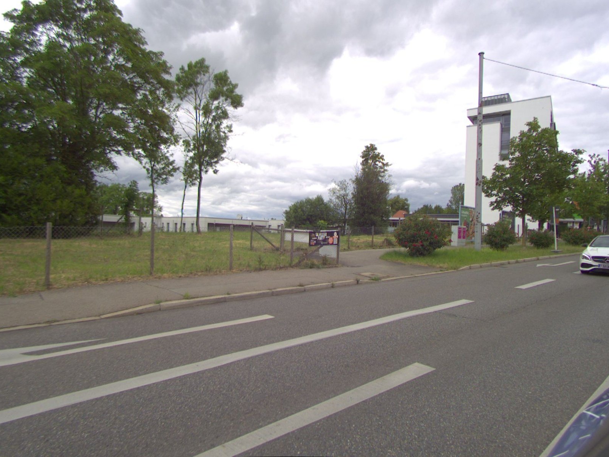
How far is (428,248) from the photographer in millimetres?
17157

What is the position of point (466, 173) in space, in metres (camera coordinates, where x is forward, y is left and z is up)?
(74.09, -31.31, 10.16)

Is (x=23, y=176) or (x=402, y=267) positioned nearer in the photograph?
(x=402, y=267)

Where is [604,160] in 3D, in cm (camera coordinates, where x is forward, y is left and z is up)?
(4486, -3466, 755)

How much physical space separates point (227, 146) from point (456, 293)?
2755 cm

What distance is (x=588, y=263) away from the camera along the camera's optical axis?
1397 cm

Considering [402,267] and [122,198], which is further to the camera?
[122,198]

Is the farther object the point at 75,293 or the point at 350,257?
the point at 350,257

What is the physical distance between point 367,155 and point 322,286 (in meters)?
56.3

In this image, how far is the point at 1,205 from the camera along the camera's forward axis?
1904cm

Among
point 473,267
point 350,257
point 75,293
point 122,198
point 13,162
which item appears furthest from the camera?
point 122,198

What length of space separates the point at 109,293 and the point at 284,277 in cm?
447

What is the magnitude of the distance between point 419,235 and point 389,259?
1671 millimetres

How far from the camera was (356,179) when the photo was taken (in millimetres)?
58990

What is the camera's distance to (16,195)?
1931 centimetres

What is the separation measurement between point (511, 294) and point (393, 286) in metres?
2.68

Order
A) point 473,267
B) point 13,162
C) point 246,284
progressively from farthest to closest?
point 13,162
point 473,267
point 246,284

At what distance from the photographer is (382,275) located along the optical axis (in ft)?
38.2

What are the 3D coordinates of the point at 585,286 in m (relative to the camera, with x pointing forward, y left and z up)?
(10.39, -7.50, -1.50)

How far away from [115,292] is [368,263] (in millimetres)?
9907

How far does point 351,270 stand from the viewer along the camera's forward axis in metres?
12.4

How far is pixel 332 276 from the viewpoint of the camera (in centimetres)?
1077

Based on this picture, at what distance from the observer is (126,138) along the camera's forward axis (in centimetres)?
2172
